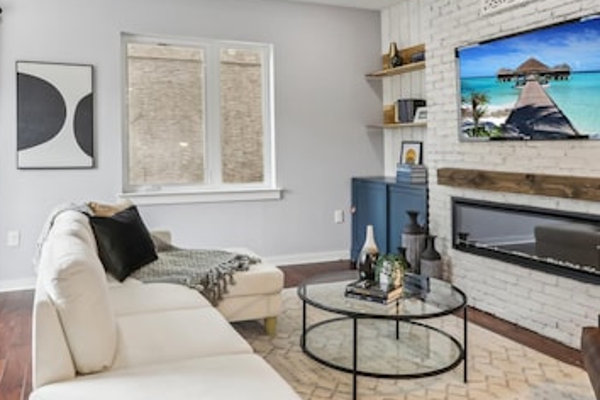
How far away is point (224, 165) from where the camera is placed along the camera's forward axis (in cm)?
515

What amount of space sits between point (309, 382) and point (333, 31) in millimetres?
3802

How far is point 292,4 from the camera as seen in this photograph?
5.26 m

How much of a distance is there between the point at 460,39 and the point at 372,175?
2.00 metres

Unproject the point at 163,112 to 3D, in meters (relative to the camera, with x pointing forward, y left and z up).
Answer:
(4.86, 1.28, 0.82)

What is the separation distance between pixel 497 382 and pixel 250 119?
331 centimetres

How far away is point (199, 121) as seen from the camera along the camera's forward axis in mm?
5014

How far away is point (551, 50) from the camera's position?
338cm

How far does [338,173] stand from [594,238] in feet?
8.98

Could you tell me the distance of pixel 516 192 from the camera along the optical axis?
3731 millimetres

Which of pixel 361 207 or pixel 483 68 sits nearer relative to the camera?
pixel 483 68

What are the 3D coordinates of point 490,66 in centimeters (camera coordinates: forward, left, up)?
(382, -136, 96)

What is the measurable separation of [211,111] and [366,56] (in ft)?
6.01

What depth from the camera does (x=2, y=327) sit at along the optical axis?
352 centimetres

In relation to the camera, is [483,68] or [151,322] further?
[483,68]

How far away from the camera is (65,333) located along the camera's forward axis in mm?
1826

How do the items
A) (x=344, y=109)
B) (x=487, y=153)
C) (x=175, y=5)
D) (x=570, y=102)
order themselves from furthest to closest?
1. (x=344, y=109)
2. (x=175, y=5)
3. (x=487, y=153)
4. (x=570, y=102)

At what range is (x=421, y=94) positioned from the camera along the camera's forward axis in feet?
17.1

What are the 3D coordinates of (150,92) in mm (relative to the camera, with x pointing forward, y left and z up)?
(4783, 1389, 1000)

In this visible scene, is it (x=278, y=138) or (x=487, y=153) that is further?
(x=278, y=138)

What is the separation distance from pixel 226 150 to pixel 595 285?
3.24 meters

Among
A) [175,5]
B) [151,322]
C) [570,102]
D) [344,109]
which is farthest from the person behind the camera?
[344,109]

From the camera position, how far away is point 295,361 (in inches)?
120
